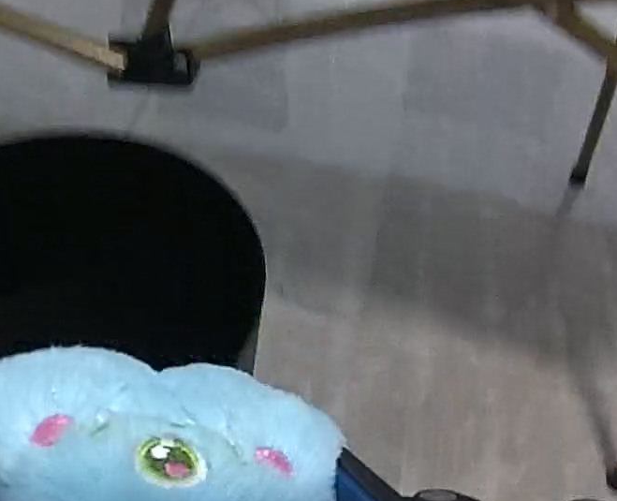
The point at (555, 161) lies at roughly 87.3cm from the camera.
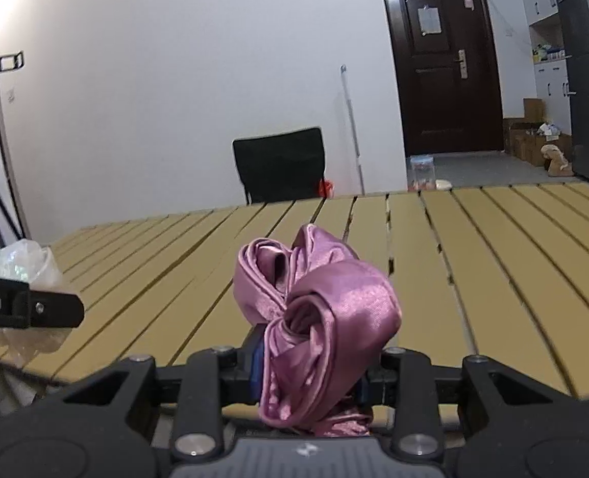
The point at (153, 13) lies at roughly 177.4cm from the camera.
